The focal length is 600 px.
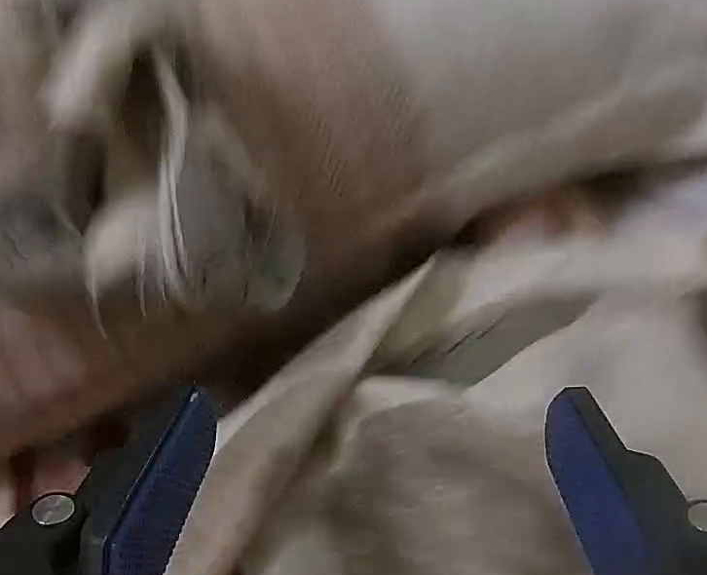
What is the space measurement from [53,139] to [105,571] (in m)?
0.145

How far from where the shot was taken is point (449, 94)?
194 millimetres

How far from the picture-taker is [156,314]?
18.9cm

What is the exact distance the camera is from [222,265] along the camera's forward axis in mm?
187

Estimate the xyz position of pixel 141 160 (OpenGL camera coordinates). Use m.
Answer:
(-0.066, 0.038, -0.175)

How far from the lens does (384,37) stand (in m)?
0.191

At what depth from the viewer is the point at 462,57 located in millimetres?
195

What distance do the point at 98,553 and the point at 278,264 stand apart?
0.440ft

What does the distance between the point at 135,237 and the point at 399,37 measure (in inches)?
4.31

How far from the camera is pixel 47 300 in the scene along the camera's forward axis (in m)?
0.173

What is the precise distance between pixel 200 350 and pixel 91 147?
79mm

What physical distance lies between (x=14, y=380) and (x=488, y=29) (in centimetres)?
20.6

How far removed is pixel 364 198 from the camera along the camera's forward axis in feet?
0.662

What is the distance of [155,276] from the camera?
180 mm

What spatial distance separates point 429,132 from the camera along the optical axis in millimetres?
195

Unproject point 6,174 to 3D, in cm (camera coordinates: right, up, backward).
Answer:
(-11.3, 3.4, -16.8)

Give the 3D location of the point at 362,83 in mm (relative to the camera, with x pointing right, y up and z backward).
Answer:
(3, 67, -189)

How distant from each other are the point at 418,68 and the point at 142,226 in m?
0.104
